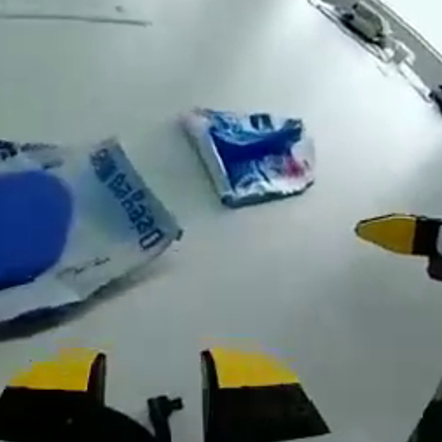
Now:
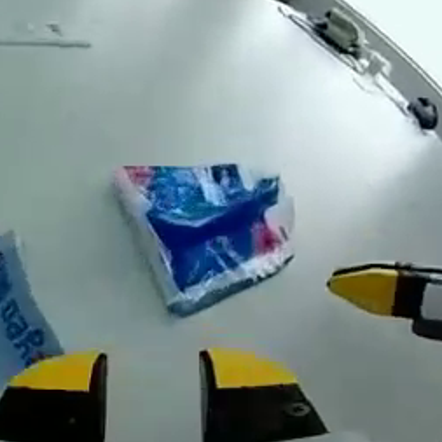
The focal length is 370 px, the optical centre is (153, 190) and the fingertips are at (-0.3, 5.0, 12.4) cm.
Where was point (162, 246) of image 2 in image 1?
[218, 155]
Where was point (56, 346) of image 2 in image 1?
[156, 203]
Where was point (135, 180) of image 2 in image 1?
[197, 114]
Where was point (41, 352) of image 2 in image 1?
[142, 205]
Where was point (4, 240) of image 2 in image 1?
[108, 141]
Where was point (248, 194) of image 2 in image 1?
[278, 130]
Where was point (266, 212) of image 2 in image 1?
[292, 147]
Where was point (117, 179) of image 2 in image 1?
[182, 116]
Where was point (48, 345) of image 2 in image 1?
[147, 200]
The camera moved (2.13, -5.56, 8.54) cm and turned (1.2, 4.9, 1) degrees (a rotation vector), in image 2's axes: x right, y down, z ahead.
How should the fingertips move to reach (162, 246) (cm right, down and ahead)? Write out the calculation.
Match in image 1: (218, 155)
Lens distortion: small
Without the rotation = (218, 155) rotated by (-1.2, -4.9, -1) degrees = (185, 162)
Shift in y = 162 - 246 = -84 px
Pixels from centre = 162 - 190 = -28 px
Depth = (focal length * move down - pixels from centre * move ahead) / shift = (370 * (-5.56) - (-28) * 8.54) / (-84) = (-2057.2 - (-239.12)) / (-84) = -1818.08 / (-84) = 21.6 cm
Right of the camera = (x - centre x) * depth / focal length = (162 - 153) * 21.6 / 370 = 0.5 cm
Down from the camera = (y - centre y) * depth / focal length = (246 - 190) * 21.6 / 370 = 3.3 cm
From the fingertips = (right, down, depth) - fingertips = (0.5, 3.3, 21.6) - (-0.3, 5.0, 12.4) = (0.8, -1.7, 9.2) cm
Would the fingertips close on that exact spot? no
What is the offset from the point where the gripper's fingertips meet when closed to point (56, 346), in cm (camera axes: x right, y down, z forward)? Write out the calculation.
Match in image 1: (156, 203)
Lens distortion: too large to triangulate
Depth by eye ~ 14.7 cm
Right of the camera ~ -4.2 cm
Down from the camera ~ 6.8 cm
From the fingertips = (right, down, depth) - fingertips = (-4.2, 6.8, 14.7) - (-0.3, 5.0, 12.4) = (-3.9, 1.8, 2.3) cm
Would the fingertips close on that exact spot? no
